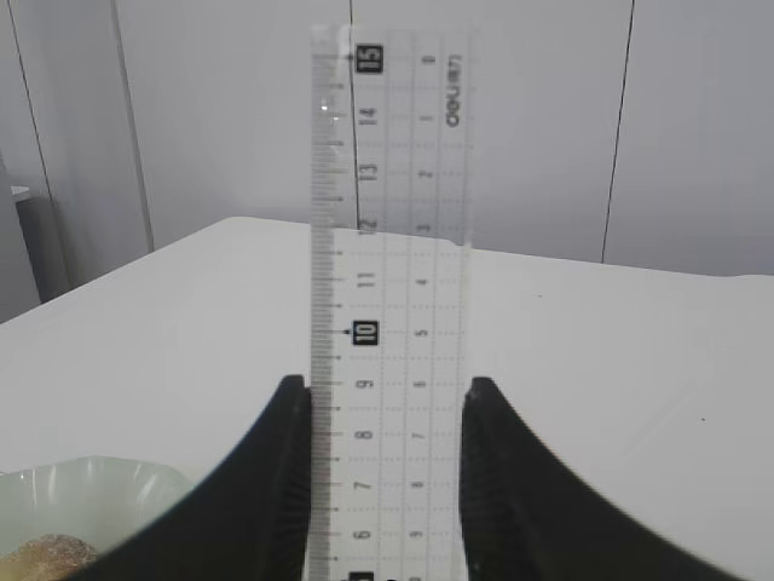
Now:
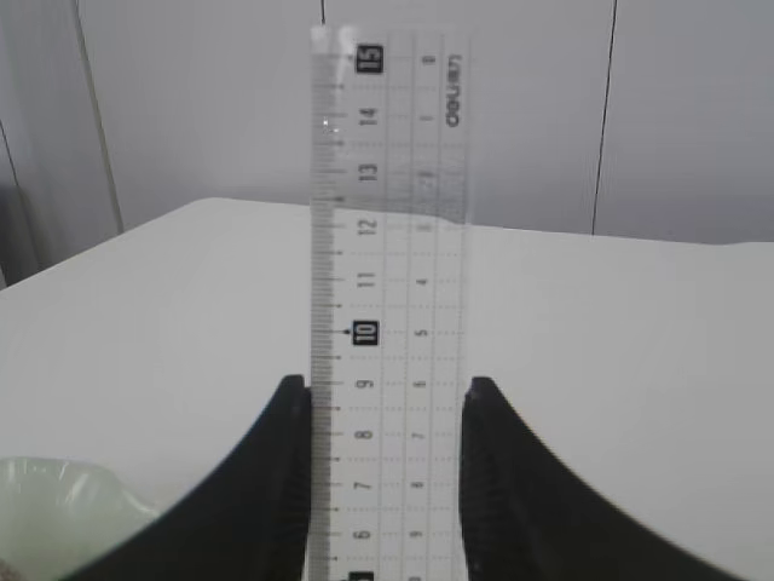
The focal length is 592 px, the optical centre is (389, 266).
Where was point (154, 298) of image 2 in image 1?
[191, 314]
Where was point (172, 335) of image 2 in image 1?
[211, 351]
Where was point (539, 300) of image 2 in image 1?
[552, 326]
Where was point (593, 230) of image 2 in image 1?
[602, 259]
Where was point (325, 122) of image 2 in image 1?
moved
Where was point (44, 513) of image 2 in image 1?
[117, 510]
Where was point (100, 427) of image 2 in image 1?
[152, 434]
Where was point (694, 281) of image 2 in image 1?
[697, 312]
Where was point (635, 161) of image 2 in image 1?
[644, 194]
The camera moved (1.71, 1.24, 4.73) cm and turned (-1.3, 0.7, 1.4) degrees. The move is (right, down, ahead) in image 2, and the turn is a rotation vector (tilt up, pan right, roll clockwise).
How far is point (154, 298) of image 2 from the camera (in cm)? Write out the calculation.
Same point in image 1: (191, 314)
Lens distortion: small
With the camera's turn undone = (191, 314) rotated by (1.3, -0.7, -1.4) degrees = (184, 306)
Disparity in x = 184 - 154 = 30 px
Pixels from centre = 184 - 389 = -205 px
Depth = (focal length * move right - pixels from centre * move ahead) / disparity = (592 * 1.71 - (-205) * 4.73) / 30 = (1012.32 - (-969.65)) / 30 = 1981.97 / 30 = 66.1 cm
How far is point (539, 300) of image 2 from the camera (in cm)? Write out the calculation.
Same point in image 1: (552, 326)
Lens distortion: small
With the camera's turn undone = (552, 326) rotated by (1.3, -0.7, -1.4) degrees = (545, 308)
Disparity in y = 308 - 300 = 8 px, too small to triangulate
Depth: about 60.1 cm
